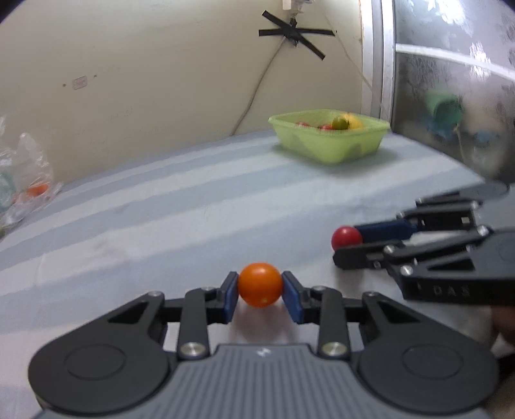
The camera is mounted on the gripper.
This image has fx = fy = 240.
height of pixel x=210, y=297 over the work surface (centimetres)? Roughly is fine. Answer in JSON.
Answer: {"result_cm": 5}
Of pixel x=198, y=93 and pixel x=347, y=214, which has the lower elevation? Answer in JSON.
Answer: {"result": "pixel x=347, y=214"}
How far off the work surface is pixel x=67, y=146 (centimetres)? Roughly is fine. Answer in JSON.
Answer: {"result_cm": 8}
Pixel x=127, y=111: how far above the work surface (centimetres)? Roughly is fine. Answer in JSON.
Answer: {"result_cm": 10}
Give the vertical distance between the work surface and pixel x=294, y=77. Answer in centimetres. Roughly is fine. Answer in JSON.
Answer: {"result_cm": 12}
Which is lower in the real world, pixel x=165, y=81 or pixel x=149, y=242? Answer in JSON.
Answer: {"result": "pixel x=149, y=242"}
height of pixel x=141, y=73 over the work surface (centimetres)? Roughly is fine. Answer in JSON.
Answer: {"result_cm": 18}
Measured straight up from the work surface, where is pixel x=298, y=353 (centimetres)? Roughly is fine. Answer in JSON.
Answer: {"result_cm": 8}
